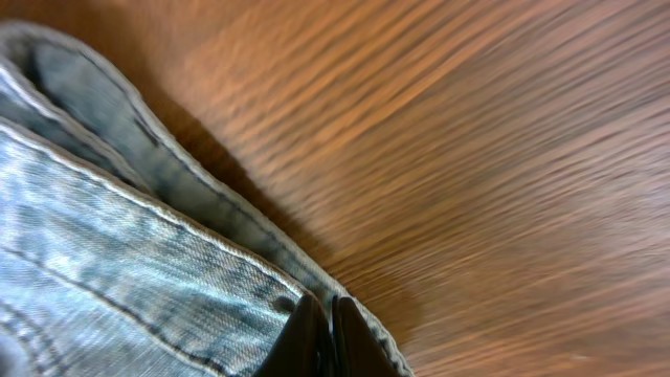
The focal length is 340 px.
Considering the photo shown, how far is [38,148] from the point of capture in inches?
3.93

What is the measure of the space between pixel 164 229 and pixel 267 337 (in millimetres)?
47

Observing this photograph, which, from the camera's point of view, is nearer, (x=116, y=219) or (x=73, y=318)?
(x=116, y=219)

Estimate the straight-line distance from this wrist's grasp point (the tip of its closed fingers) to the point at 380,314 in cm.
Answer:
2.3

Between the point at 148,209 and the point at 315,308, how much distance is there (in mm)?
58

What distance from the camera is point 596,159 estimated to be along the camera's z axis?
0.088 m

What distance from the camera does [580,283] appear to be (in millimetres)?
98

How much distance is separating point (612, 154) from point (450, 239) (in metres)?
0.047

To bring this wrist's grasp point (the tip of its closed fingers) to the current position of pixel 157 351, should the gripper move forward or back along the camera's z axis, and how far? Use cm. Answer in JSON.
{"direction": "forward", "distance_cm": 2.7}

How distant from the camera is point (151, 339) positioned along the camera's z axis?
120 mm

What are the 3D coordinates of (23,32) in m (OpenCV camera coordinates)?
(-0.089, -0.045, 0.098)

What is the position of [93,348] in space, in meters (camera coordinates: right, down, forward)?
(-0.091, 0.062, 0.129)

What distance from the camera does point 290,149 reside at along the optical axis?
100 mm

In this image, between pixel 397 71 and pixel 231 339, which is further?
pixel 231 339

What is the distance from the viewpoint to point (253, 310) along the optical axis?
0.107 metres

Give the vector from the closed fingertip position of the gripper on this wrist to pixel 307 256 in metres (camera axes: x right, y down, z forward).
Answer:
(-0.007, -0.013, 0.012)

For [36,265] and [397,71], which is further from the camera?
[36,265]

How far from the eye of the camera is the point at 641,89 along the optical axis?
0.270 ft

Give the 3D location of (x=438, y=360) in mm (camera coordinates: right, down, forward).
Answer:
(35, 57, 112)

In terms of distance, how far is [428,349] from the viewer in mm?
111

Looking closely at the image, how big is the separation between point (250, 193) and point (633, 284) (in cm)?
11.4

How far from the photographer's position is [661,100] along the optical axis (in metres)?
0.082

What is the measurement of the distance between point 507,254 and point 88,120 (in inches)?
5.11

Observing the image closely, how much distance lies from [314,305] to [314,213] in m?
0.030

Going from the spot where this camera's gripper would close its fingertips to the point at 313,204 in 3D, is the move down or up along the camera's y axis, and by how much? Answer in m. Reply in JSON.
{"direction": "up", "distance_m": 0.030}
